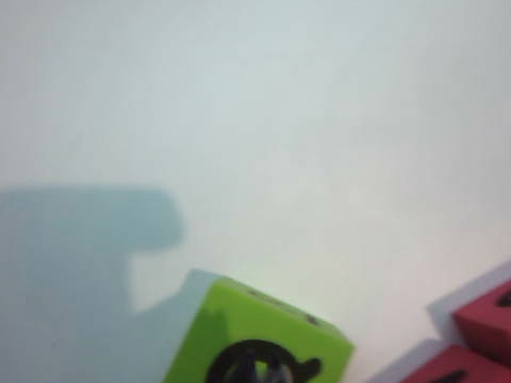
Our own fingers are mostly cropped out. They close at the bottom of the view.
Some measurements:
Find the depth of the lime cube at (186, 373). Report lengths in meters. Answer: 0.149
Is the gripper lined up with the lime cube at (186, 373) to within 0.04 metres? Answer: no
